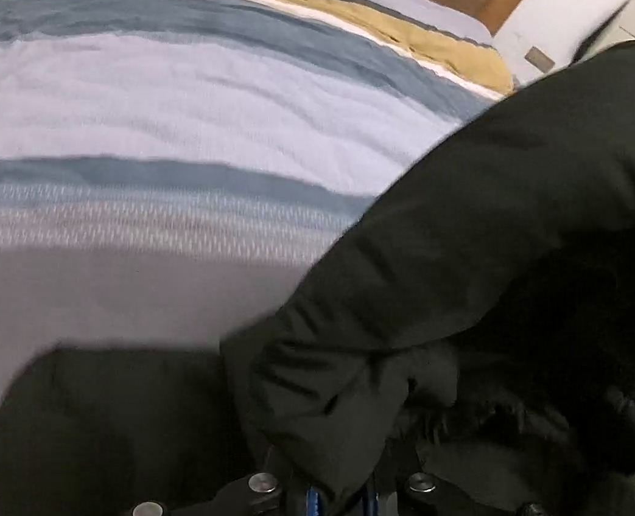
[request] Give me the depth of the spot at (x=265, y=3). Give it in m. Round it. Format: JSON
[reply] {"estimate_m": 0.72}
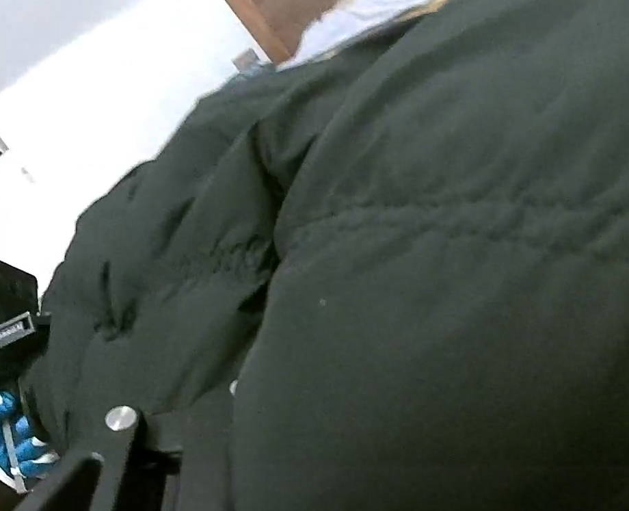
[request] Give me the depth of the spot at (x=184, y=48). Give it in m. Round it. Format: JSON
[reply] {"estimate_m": 2.00}
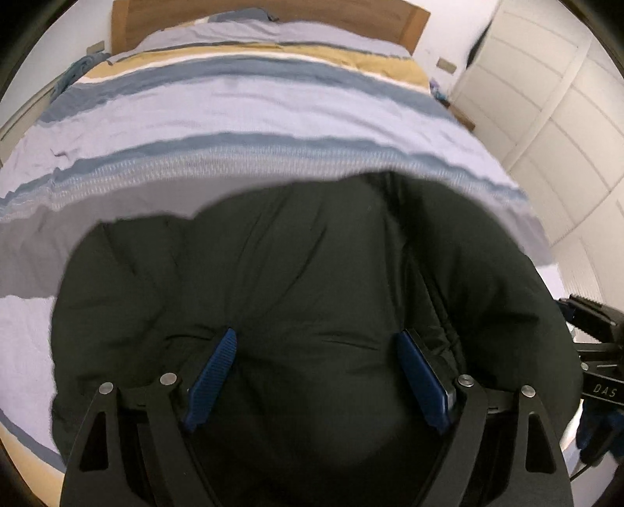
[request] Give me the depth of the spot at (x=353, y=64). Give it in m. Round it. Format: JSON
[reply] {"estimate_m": 0.76}
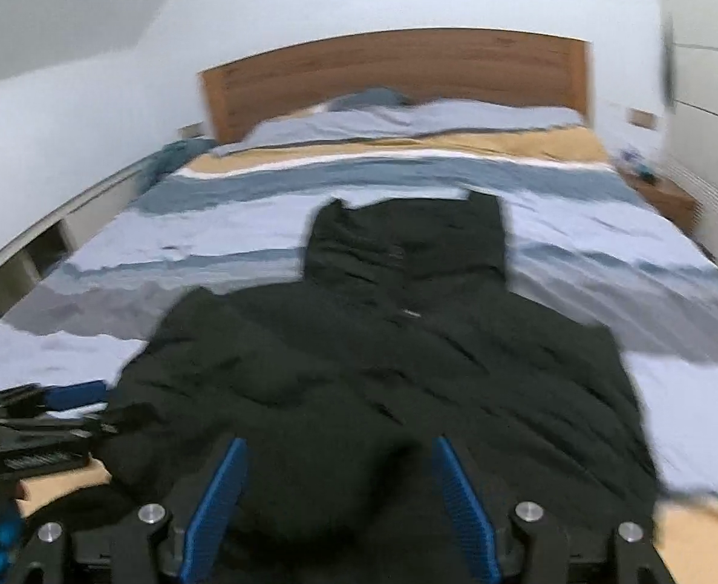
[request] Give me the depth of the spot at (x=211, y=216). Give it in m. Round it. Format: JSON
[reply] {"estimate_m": 0.90}
